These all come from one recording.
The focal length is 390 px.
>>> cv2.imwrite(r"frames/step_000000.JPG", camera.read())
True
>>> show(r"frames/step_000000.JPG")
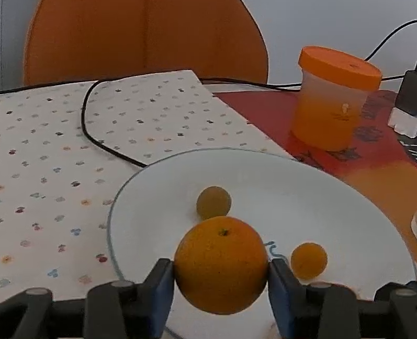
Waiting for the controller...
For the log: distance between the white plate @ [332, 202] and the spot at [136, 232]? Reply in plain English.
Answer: Straight-line distance, the white plate @ [332, 202] to the spot at [136, 232]: 6.4 inches.
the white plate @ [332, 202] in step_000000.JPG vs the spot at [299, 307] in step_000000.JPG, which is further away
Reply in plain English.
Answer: Measured from the camera, the farther of the white plate @ [332, 202] in step_000000.JPG and the spot at [299, 307] in step_000000.JPG is the white plate @ [332, 202] in step_000000.JPG.
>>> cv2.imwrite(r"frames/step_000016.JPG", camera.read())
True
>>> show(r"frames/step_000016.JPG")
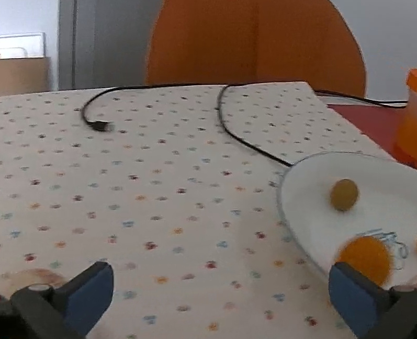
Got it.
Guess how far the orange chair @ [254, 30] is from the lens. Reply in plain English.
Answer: The orange chair @ [254, 30] has a depth from the camera of 30.0 inches.
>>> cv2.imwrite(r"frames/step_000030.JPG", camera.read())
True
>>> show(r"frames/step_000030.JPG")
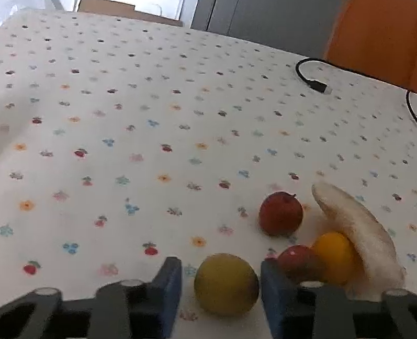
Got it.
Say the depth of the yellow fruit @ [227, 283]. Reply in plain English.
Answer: The camera depth at the yellow fruit @ [227, 283] is 5.6 inches.
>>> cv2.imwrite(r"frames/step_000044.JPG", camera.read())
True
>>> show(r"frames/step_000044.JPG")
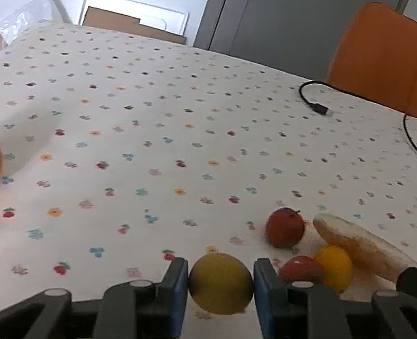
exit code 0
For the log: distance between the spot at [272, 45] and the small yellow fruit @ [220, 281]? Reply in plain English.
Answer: A straight line from the spot at [272, 45] to the small yellow fruit @ [220, 281] would be 66.2 inches long.
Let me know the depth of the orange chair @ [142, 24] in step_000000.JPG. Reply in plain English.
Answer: From the lens, the orange chair @ [142, 24] in step_000000.JPG is about 27.7 inches away.
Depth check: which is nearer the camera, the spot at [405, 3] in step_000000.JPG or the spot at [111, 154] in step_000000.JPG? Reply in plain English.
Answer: Of the spot at [405, 3] in step_000000.JPG and the spot at [111, 154] in step_000000.JPG, nearest the camera position is the spot at [111, 154] in step_000000.JPG.
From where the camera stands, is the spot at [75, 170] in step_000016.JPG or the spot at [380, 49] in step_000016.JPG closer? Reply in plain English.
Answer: The spot at [75, 170] in step_000016.JPG and the spot at [380, 49] in step_000016.JPG differ in depth, and the closer of them is the spot at [75, 170] in step_000016.JPG.
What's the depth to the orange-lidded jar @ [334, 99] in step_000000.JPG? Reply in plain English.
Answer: By my estimate, the orange-lidded jar @ [334, 99] in step_000000.JPG is 16.5 inches from the camera.
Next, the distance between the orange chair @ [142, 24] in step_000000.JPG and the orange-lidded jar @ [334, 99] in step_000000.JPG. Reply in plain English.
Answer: The straight-line distance between the orange chair @ [142, 24] in step_000000.JPG and the orange-lidded jar @ [334, 99] in step_000000.JPG is 17.2 inches.
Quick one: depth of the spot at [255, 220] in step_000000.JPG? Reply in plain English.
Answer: Relative to the camera, the spot at [255, 220] in step_000000.JPG sits at a depth of 11.9 inches.
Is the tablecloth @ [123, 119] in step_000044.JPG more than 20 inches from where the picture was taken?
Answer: No
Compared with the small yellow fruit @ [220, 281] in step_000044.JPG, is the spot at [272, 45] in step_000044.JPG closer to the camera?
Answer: No
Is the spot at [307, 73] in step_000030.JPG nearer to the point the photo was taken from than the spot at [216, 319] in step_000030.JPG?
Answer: No
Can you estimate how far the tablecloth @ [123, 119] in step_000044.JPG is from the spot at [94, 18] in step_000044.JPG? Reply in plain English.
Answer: The vector from the spot at [94, 18] in step_000044.JPG to the tablecloth @ [123, 119] in step_000044.JPG has a length of 56.1 inches.
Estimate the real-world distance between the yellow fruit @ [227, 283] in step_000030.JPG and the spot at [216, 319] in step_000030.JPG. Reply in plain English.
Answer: The distance separating the yellow fruit @ [227, 283] in step_000030.JPG and the spot at [216, 319] in step_000030.JPG is roughly 1.1 inches.
